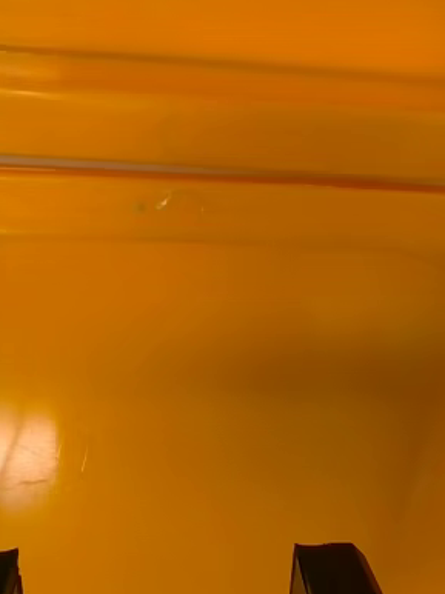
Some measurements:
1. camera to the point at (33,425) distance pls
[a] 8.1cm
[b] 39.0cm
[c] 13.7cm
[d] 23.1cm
d
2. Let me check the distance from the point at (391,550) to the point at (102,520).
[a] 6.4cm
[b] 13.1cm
b
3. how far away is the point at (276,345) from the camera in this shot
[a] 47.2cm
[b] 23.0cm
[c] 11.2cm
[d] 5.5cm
b
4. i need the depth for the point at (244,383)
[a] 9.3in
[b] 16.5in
a
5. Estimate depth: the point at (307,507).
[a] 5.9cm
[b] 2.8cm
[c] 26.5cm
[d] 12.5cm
c
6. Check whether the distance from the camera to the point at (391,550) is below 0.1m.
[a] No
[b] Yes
a
